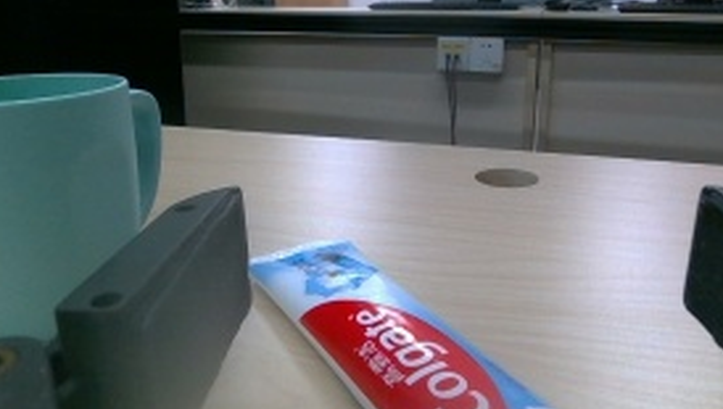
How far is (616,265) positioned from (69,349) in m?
0.278

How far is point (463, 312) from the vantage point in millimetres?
253

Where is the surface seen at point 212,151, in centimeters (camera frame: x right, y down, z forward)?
(-13.4, -4.9, 53.6)

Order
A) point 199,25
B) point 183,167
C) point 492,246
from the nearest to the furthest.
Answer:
1. point 492,246
2. point 183,167
3. point 199,25

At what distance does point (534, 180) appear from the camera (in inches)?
16.68

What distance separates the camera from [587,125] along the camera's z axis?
1.362 m

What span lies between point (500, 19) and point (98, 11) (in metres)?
0.962

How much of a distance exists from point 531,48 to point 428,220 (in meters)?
1.119

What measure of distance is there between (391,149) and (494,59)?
94.8cm

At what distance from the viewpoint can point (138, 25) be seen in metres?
1.503

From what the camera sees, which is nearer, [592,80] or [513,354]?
[513,354]

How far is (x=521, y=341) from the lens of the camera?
0.231 meters

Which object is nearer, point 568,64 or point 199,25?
point 568,64

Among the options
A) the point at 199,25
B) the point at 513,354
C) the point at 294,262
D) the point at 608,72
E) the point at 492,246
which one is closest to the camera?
the point at 513,354

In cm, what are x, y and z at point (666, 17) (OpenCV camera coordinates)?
(55.8, -34.4, 98.5)

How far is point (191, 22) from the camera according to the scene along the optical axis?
1521 mm

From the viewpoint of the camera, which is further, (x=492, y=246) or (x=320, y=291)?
(x=492, y=246)

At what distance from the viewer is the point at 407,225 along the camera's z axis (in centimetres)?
35.3

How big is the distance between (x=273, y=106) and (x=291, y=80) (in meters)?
0.102

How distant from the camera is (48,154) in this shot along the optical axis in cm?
22.1

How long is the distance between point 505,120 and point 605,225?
3.751 feet

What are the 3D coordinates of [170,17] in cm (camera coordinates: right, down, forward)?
(-50.7, -50.2, 156.3)

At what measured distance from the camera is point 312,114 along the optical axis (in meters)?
1.613
